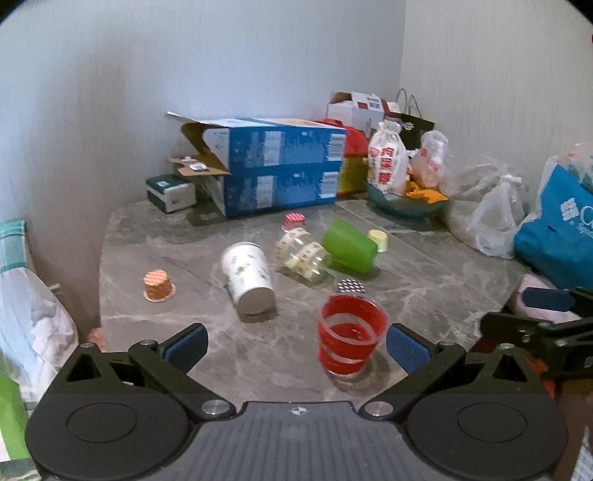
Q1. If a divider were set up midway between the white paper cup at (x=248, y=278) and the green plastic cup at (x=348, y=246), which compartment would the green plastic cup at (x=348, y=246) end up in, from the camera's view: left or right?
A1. right

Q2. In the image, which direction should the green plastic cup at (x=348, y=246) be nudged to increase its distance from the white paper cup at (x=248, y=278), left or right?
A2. right

